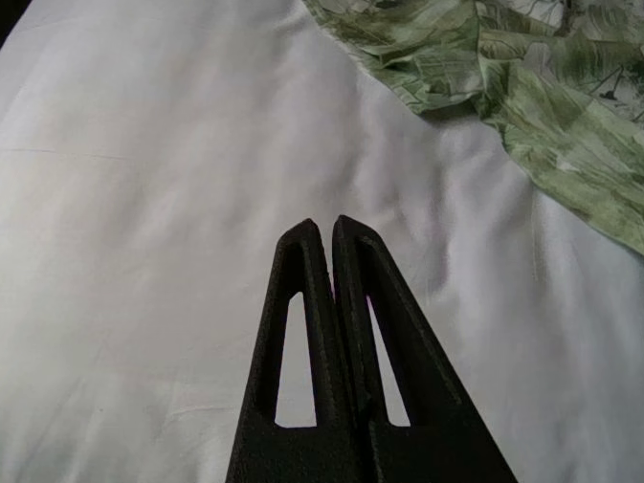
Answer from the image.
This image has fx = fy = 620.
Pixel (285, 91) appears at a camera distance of 17.8 inches.
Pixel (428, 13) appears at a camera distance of 21.8 inches.
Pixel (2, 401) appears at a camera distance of 10.3 inches.
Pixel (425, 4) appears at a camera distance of 22.1 inches.
